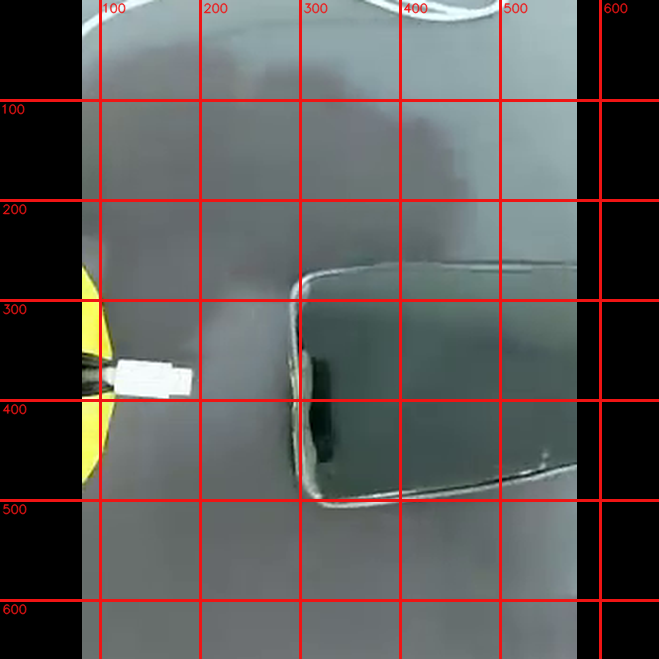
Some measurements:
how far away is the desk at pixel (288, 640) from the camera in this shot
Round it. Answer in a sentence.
It's about 12 cm away.
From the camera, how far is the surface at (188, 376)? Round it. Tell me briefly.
Close to 12 cm.
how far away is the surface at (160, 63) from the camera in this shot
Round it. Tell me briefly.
Looks like 15 cm.
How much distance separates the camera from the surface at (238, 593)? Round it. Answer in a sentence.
Its depth is about 12 cm.
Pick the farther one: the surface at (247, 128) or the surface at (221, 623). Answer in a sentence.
The farther one is the surface at (247, 128).
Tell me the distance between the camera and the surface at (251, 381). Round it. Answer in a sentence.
It's about 13 cm away.
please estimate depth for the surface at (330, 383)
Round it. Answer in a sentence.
It's 13 cm away.
